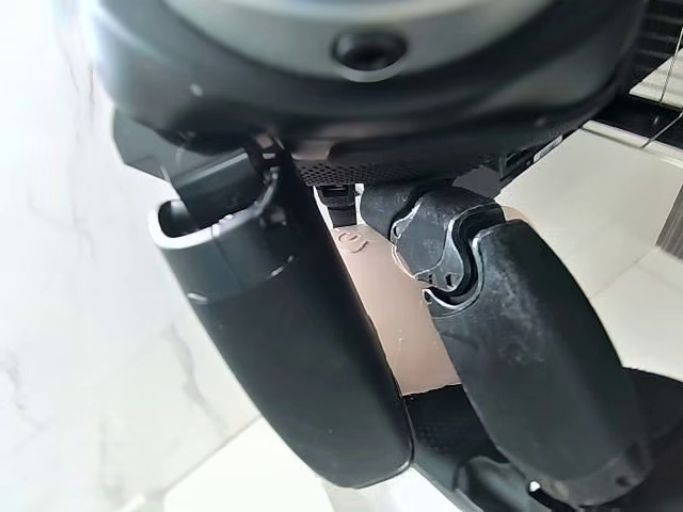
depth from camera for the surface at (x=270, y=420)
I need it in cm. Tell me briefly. Approximately 7.0 cm.
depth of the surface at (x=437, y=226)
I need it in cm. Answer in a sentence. The surface at (x=437, y=226) sits about 7.3 cm away.
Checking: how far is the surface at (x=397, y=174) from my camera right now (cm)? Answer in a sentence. I'd say 7.5 cm.
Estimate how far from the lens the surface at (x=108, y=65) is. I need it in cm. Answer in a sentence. It's 4.4 cm away.
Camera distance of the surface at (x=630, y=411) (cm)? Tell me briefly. 6.9 cm or so.
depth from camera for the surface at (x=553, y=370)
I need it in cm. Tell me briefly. Around 7.0 cm.
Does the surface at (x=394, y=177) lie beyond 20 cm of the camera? Nope.
